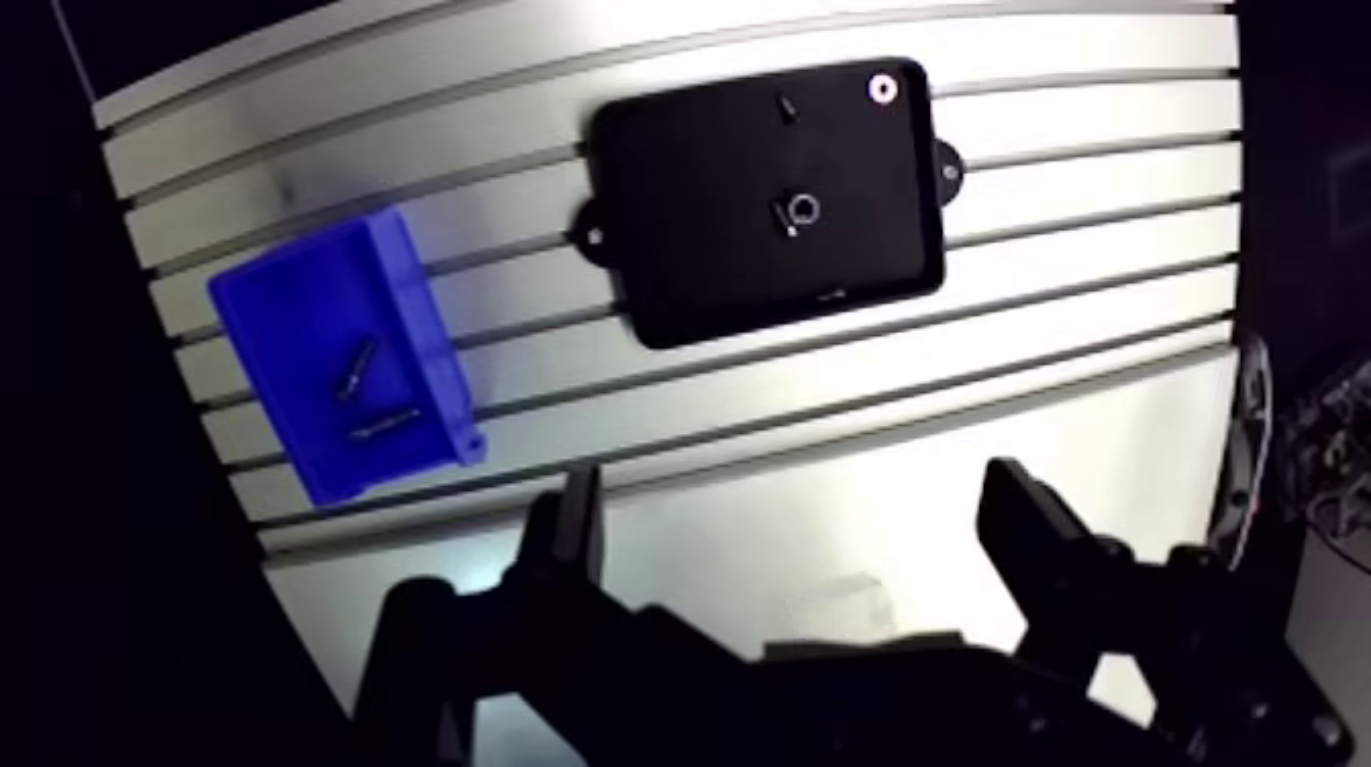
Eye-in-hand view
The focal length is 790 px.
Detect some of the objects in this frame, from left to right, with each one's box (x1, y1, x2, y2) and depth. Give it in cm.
blue plastic bin: [210, 208, 486, 506], 46.5 cm
black plastic tray: [573, 59, 961, 349], 45.1 cm
metal ring: [785, 194, 822, 226], 45.3 cm
metal ring: [867, 73, 900, 106], 43.0 cm

